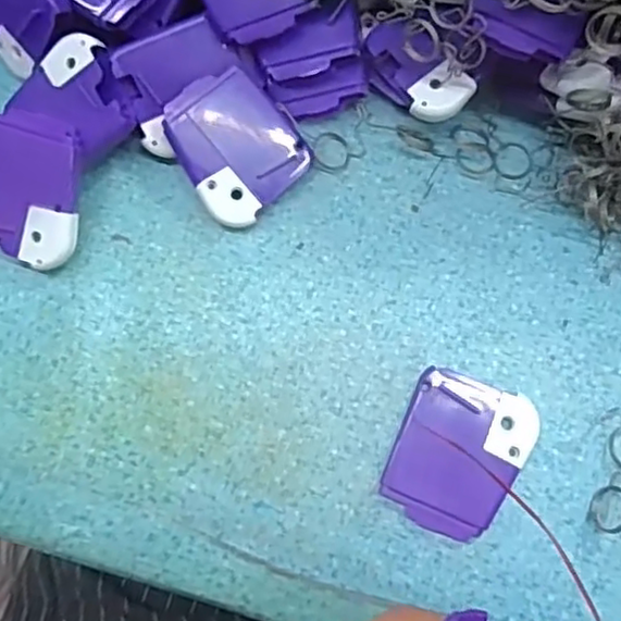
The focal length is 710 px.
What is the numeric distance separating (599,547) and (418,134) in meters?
0.191

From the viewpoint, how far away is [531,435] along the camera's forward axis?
296 mm

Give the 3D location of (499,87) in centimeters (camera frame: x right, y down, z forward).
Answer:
(8.9, -10.5, 31.5)

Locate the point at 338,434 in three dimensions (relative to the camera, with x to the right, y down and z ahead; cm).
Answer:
(1.3, 5.1, 30.5)

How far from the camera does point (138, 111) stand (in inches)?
12.10

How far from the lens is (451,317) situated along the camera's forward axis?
1.018ft

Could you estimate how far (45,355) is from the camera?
0.315 meters

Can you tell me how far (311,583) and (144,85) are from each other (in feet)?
0.723

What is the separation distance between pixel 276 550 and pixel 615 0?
246 millimetres

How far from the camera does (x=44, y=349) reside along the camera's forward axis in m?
0.316

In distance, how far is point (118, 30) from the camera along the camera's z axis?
305 mm

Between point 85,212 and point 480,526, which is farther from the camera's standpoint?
point 85,212

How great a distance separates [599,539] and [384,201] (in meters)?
0.168

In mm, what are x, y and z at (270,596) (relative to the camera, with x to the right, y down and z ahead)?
(-15, 111, 297)

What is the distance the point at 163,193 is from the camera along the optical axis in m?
0.325

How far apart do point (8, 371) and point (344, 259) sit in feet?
0.496

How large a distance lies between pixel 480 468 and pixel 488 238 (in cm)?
9.9

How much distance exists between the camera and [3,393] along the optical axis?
0.314 meters

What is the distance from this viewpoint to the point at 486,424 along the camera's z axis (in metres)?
0.296
